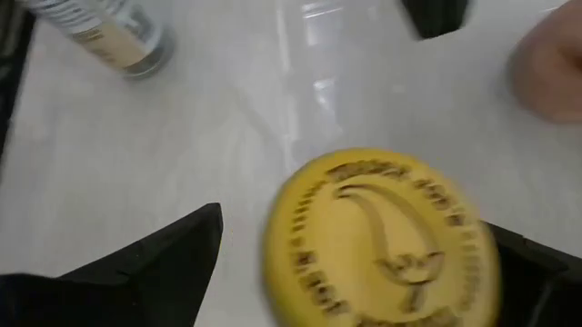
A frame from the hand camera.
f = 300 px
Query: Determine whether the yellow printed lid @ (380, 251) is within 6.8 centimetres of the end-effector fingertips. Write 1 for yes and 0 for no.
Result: 1
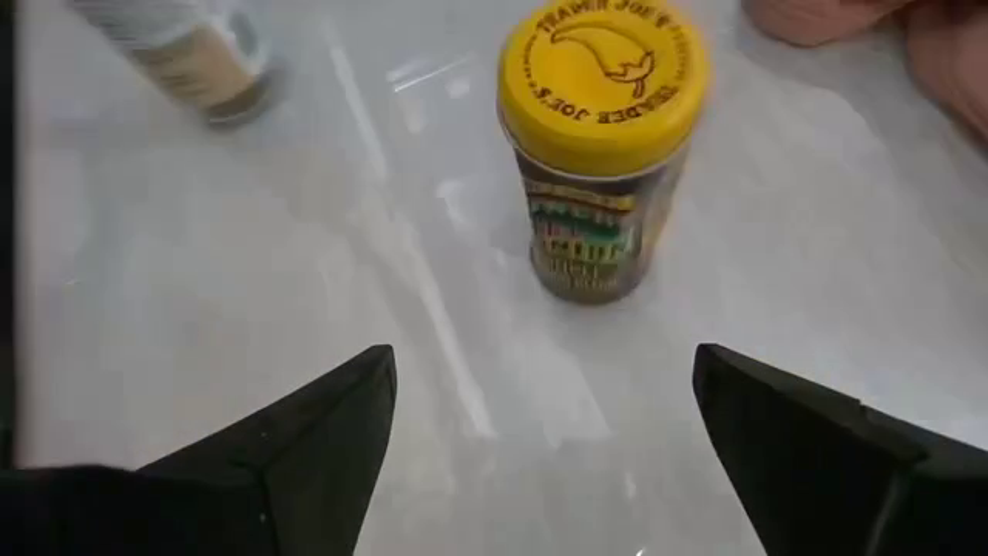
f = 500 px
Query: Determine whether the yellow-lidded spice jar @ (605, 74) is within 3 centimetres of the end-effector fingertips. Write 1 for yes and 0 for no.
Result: 0
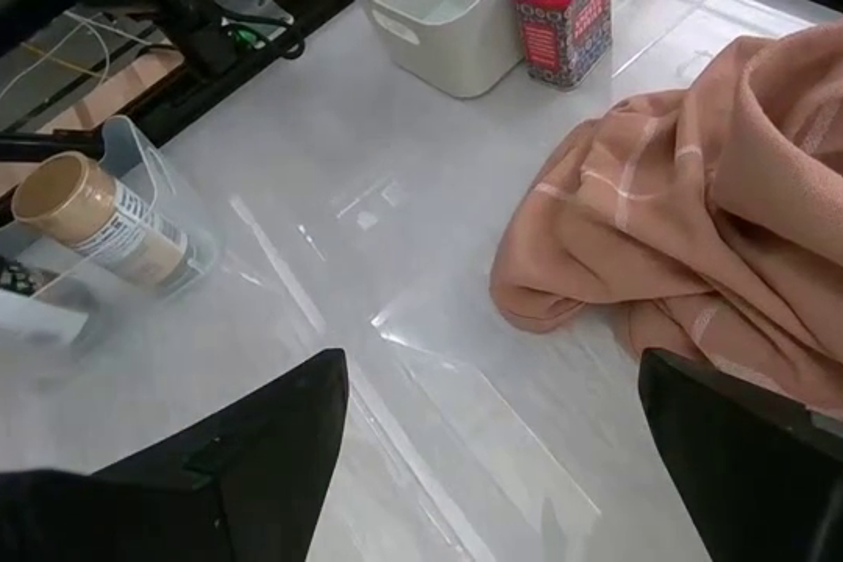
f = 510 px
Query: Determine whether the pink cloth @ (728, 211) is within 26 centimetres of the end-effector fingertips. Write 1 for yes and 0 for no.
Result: 1
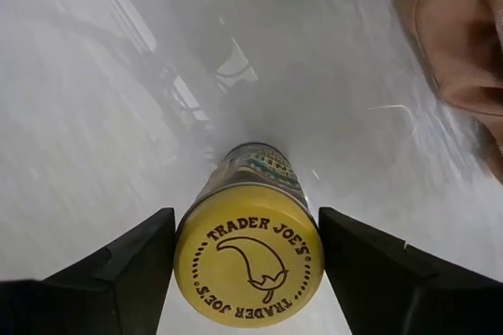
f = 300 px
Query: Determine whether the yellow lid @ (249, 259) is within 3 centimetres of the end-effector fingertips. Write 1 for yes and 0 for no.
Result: 1
